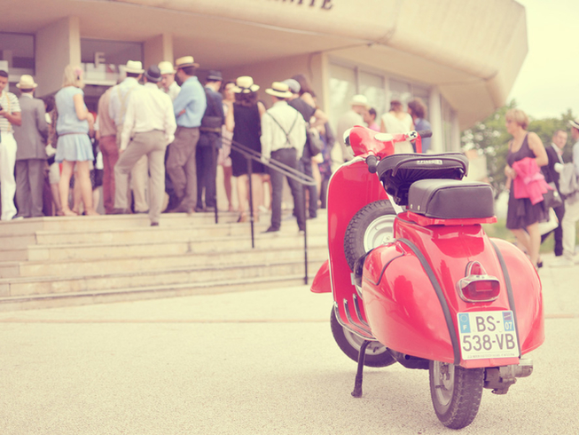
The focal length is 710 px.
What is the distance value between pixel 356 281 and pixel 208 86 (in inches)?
265

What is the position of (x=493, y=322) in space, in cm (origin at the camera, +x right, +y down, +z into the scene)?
(82, 42, 284)

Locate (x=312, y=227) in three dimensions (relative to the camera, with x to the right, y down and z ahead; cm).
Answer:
(34, 15, 1052)

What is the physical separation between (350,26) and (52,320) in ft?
32.1

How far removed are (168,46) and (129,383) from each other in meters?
10.5

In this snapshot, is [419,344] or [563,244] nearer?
[419,344]

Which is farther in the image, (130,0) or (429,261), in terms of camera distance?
(130,0)

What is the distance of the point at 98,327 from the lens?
591cm

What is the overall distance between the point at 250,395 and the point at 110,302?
3.80m

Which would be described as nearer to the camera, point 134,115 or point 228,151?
point 134,115

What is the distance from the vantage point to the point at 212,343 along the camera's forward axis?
204 inches

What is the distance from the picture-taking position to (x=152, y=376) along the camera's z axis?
166 inches

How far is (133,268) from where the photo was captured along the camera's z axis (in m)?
7.92

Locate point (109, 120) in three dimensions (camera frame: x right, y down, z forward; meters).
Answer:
(-2.37, -1.28, 9.36)

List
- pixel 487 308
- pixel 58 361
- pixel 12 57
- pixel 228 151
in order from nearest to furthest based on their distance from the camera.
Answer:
pixel 487 308 → pixel 58 361 → pixel 228 151 → pixel 12 57

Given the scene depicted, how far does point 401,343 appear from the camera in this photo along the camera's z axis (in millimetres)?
2994

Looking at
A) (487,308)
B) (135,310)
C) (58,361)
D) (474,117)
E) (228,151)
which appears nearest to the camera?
(487,308)

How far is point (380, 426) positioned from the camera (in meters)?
3.18

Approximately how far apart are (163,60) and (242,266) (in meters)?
6.79

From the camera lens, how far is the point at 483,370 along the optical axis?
9.52ft

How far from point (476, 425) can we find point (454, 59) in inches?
631

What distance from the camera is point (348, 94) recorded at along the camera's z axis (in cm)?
1711

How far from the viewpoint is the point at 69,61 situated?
40.7 ft
